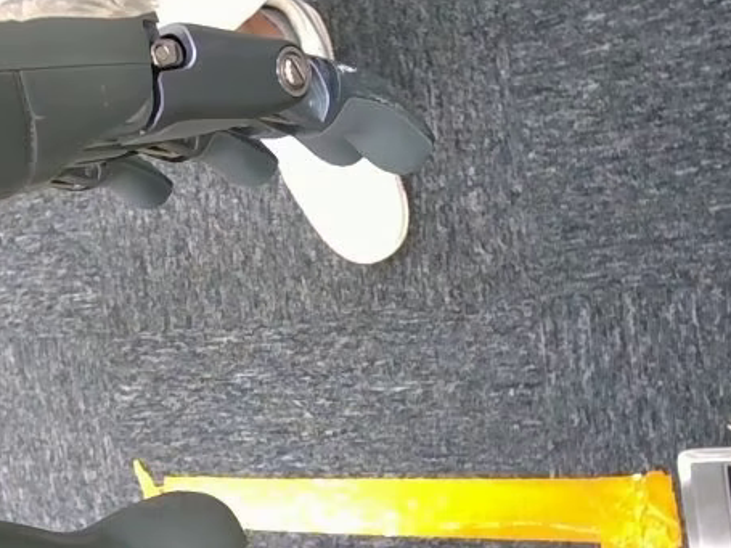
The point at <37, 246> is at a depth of 80.8 cm.
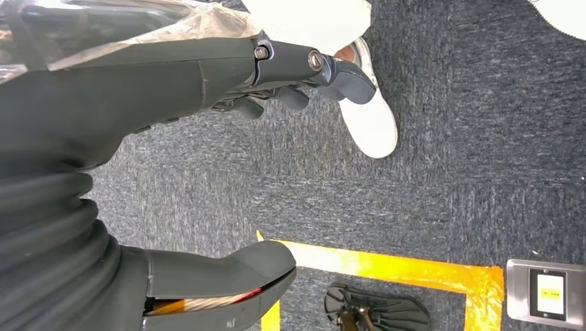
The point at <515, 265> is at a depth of 56.2 cm.
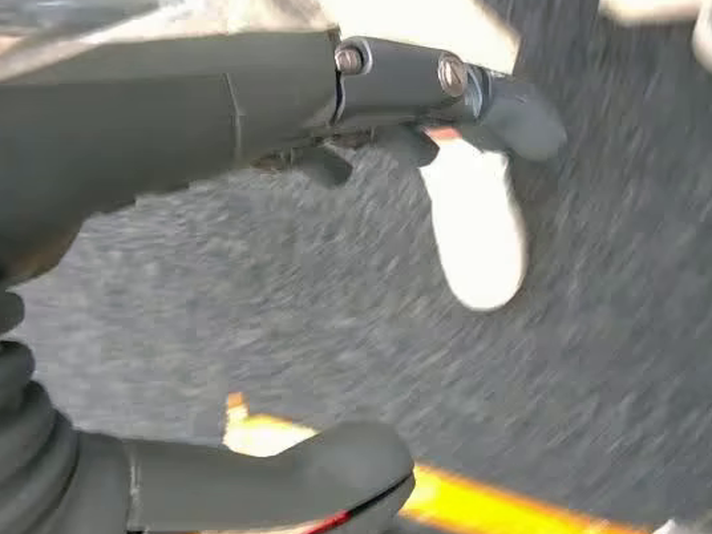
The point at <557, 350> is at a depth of 65.2 cm.
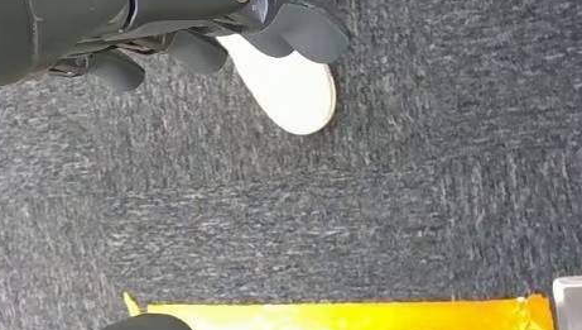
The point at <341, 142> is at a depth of 69.4 cm.
